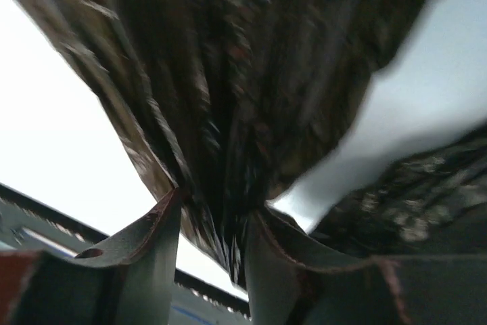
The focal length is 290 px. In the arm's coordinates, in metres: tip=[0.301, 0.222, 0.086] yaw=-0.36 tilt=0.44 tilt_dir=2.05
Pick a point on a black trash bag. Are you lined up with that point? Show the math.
Black trash bag: pixel (424, 212)
Where the gripper would land: (246, 128)
Error right in the image ≈ 0.114 m
Error up in the image ≈ -0.017 m
Image right, in the arm's axes = (cos(yaw), sin(yaw)) = (cos(-0.36), sin(-0.36)) = (0.936, -0.352)
Image up, in the arm's axes = (-sin(yaw), cos(yaw)) = (0.352, 0.936)
Move = error right × image right + error up × image up = 0.114 × (0.936, -0.352) + (-0.017) × (0.352, 0.936) = (0.101, -0.056) m
Target = tip + move = (0.301, 0.222) + (0.101, -0.056) = (0.402, 0.166) m
Distance to move = √(0.101² + (-0.056)²) = 0.115 m
Lined up (within 0.02 m)? 0.115 ≥ 0.02, so no
